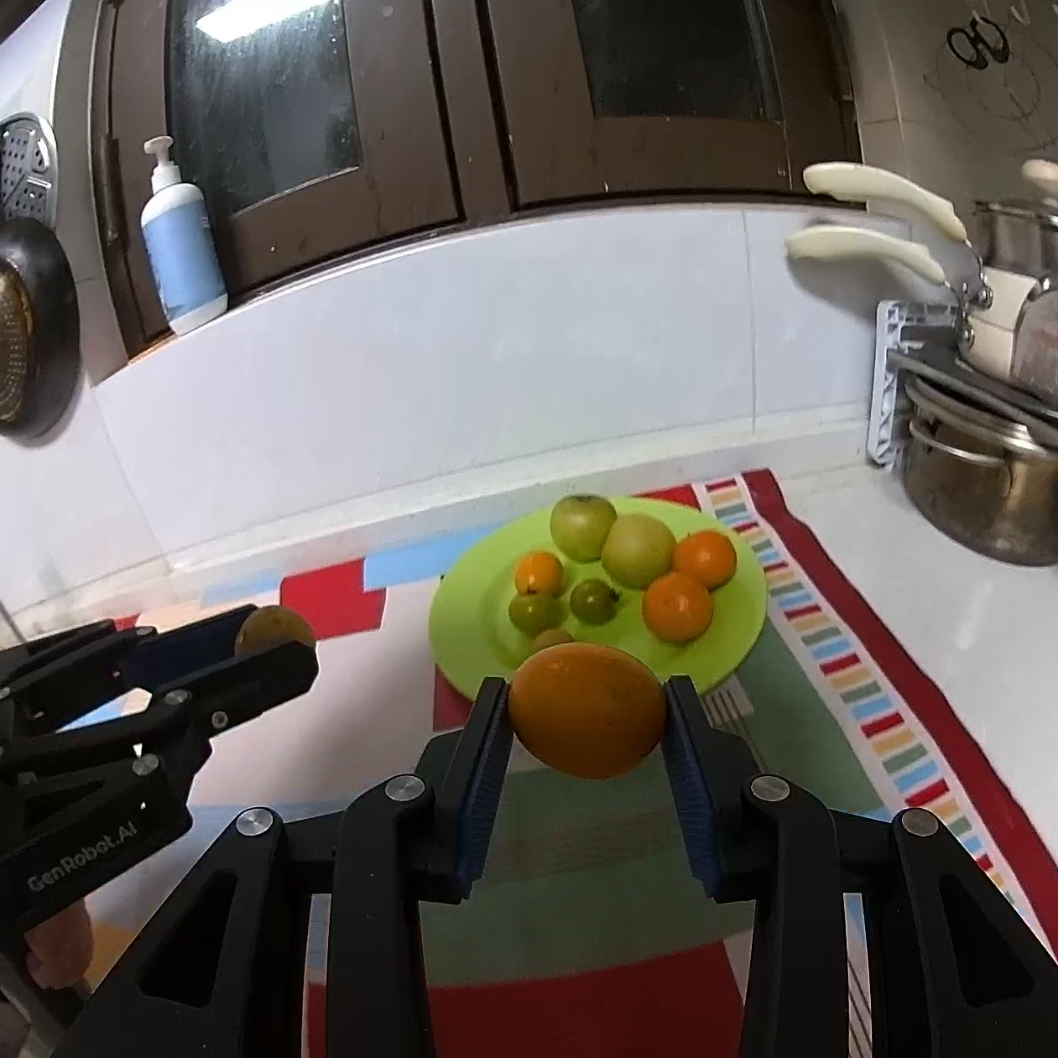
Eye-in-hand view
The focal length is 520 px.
Do you know how wide the orange fruit near (585, 706) is? Report lengths in cm. Return JSON.
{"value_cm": 3.5}
Hey, which is nearer the camera, the orange fruit near (585, 706) or the steel pot near (981, 479)? Return JSON.
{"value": "orange fruit"}
For the log: distance between the orange fruit near (585, 706) and the soap bottle near (179, 289)? Report lengths in cm. Return JSON.
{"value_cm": 44.8}
What depth would a depth sensor at the camera report for the green plate near (473, 638)? Report lengths in cm. Return JSON.
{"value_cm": 31.8}
